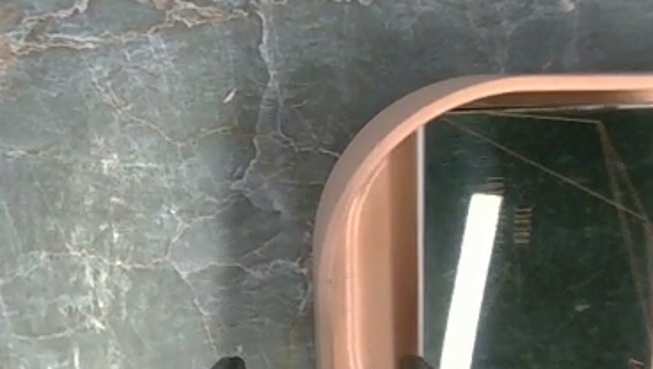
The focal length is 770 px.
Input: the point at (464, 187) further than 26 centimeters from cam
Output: no
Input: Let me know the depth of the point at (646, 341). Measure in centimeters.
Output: 17.0 centimeters
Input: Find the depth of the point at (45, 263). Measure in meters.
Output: 0.178 meters
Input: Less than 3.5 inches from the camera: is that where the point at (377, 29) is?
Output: no
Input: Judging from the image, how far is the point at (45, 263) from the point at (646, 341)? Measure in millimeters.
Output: 139 millimeters
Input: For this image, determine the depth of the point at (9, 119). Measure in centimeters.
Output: 17.2 centimeters
